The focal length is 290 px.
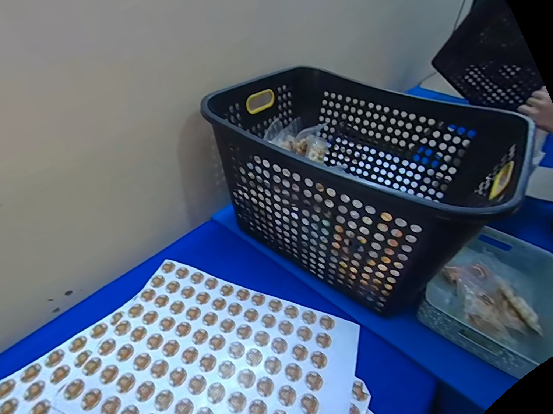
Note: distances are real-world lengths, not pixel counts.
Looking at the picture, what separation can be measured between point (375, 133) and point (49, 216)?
0.817m

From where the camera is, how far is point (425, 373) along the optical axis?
544mm

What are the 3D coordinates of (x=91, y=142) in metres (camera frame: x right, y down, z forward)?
(-0.407, -0.143, 0.632)

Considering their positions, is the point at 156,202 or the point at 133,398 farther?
the point at 156,202

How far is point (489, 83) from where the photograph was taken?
58.00 inches

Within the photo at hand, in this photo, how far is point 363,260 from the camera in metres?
0.510

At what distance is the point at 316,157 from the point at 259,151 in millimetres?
360

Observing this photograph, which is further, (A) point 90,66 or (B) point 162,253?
(B) point 162,253

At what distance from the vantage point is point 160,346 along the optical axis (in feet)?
1.831

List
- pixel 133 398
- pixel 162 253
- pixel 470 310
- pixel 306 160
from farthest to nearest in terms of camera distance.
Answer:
pixel 162 253 → pixel 470 310 → pixel 133 398 → pixel 306 160

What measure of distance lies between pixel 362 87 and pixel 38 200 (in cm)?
80.4

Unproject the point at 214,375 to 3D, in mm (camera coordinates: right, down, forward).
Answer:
(-113, 307, 522)

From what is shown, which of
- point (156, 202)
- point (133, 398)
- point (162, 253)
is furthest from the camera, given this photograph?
point (162, 253)

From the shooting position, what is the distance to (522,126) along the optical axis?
61.7 centimetres

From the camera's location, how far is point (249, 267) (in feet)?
2.394

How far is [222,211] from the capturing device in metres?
0.850

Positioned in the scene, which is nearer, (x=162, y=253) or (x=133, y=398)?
(x=133, y=398)

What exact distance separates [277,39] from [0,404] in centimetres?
109.1

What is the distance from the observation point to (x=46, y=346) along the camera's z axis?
2.118 ft

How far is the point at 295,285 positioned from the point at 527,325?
0.470m

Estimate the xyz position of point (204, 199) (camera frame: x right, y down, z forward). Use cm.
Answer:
(-19.9, -2.0, 79.7)

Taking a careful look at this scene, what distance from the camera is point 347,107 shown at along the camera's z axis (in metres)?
0.800

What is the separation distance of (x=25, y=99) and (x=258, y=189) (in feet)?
1.616
